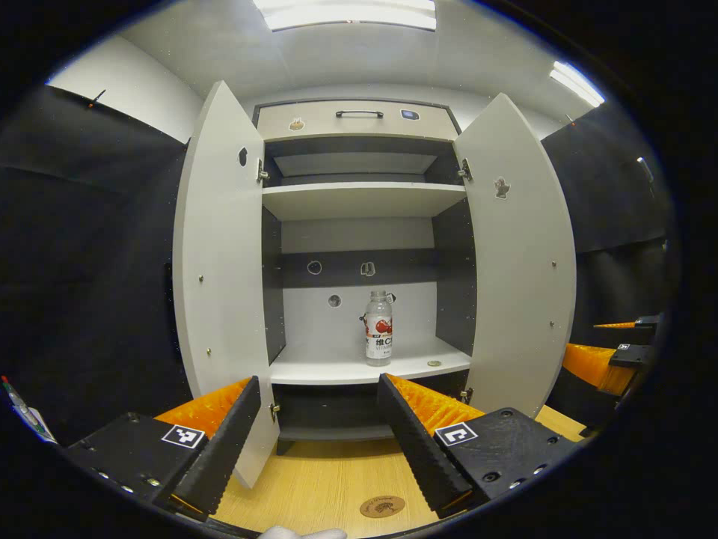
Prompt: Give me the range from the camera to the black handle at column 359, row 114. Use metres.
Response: 0.507

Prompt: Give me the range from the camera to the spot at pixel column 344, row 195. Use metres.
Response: 0.521

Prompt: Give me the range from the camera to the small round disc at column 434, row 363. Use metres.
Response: 0.543

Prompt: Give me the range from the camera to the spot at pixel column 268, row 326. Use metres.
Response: 0.539

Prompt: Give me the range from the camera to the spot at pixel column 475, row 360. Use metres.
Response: 0.465

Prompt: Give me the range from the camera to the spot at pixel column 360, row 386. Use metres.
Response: 0.762

